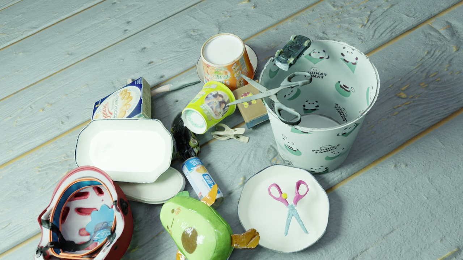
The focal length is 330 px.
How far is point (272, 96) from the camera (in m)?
0.637
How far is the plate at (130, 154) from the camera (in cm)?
84.1
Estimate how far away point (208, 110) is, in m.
0.828
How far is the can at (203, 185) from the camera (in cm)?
82.7
